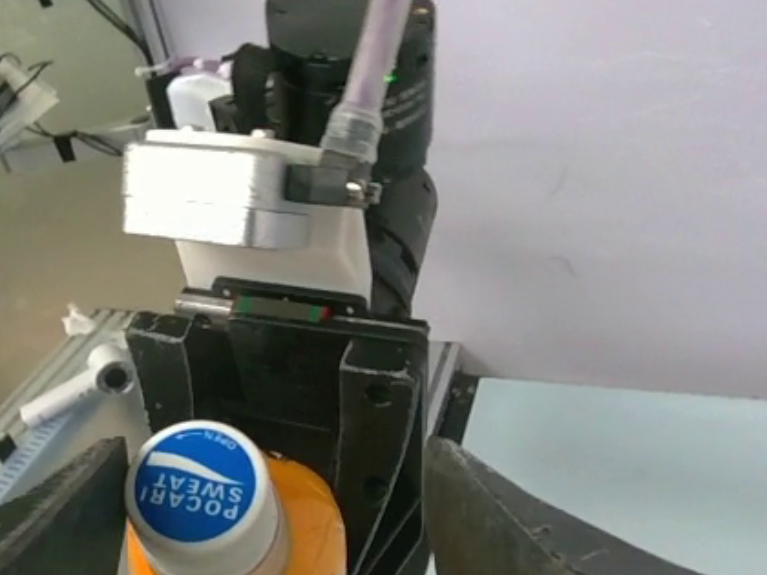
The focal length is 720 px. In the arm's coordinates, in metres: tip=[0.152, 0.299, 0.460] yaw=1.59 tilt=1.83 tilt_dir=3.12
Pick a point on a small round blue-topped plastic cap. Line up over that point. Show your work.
Small round blue-topped plastic cap: at (198, 495)
Spot straight below the gripper: (295, 526)
Error right in the picture ≈ -0.017 m
Error up in the picture ≈ -0.008 m, ignoring height (the point only appears above the landing spot because of the viewpoint)
Picture right, in the arm's axes = (cos(yaw), sin(yaw)) = (cos(1.59), sin(1.59)) = (-0.019, 1.000)
Picture up, in the arm's axes = (-sin(yaw), cos(yaw)) = (-1.000, -0.019)
Move = error right · picture right + error up · picture up = -0.017 · (-0.019, 1.000) + (-0.008) · (-1.000, -0.019) = (0.008, -0.017) m
Target = tip + move = (0.152, 0.299) + (0.008, -0.017) = (0.160, 0.282) m
Length of the move = √(0.008² + (-0.017)²) = 0.019 m
Lined up before the move (within 0.02 m)? 0.019 < 0.02, so yes
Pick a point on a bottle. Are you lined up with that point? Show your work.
Bottle: at (234, 528)
Spot straight below the gripper: (295, 526)
Error right in the picture ≈ -0.010 m
Error up in the picture ≈ -0.013 m
Picture right, in the arm's axes = (cos(yaw), sin(yaw)) = (cos(1.59), sin(1.59)) = (-0.019, 1.000)
Picture up, in the arm's axes = (-sin(yaw), cos(yaw)) = (-1.000, -0.019)
Move = error right · picture right + error up · picture up = -0.010 · (-0.019, 1.000) + (-0.013) · (-1.000, -0.019) = (0.013, -0.010) m
Target = tip + move = (0.152, 0.299) + (0.013, -0.010) = (0.165, 0.289) m
Length of the move = √(0.013² + (-0.010)²) = 0.016 m
Lined up (within 0.02 m)? 0.016 < 0.02, so yes
